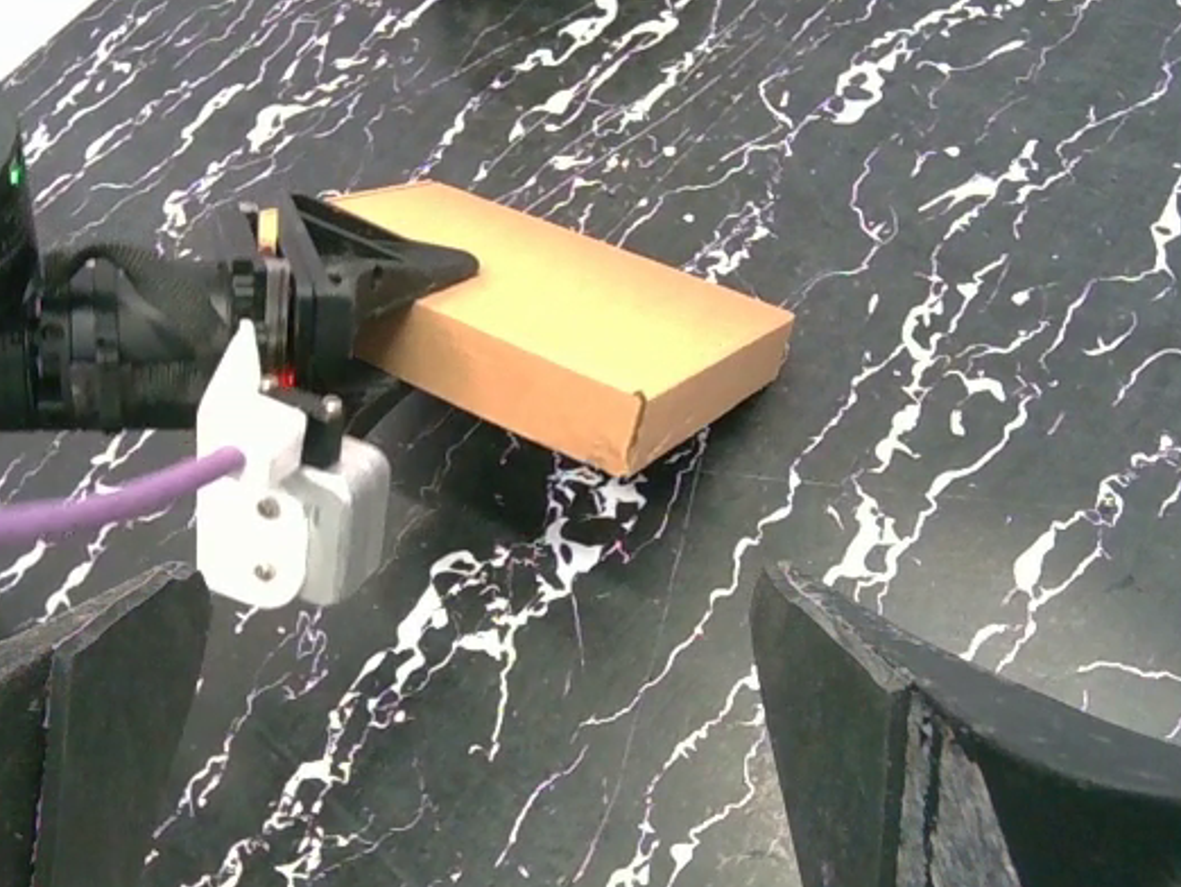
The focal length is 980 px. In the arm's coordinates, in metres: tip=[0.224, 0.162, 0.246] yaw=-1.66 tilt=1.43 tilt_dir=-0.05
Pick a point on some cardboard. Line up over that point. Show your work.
Cardboard: pixel (598, 351)
Where the gripper would land: (687, 859)
Offset right in the picture ≈ -0.002 m
Offset up in the picture ≈ 0.150 m
Picture right, in the arm's axes = (cos(yaw), sin(yaw)) = (cos(-1.66), sin(-1.66)) = (-0.089, -0.996)
Picture up, in the arm's axes = (-sin(yaw), cos(yaw)) = (0.996, -0.089)
Move = offset right × picture right + offset up × picture up = -0.002 × (-0.089, -0.996) + 0.150 × (0.996, -0.089) = (0.150, -0.011) m
Target = tip + move = (0.224, 0.162) + (0.150, -0.011) = (0.374, 0.151) m
Distance to move = √(0.150² + (-0.011)²) = 0.150 m
Lined up before the move (within 0.02 m)? 0.150 ≥ 0.02, so no
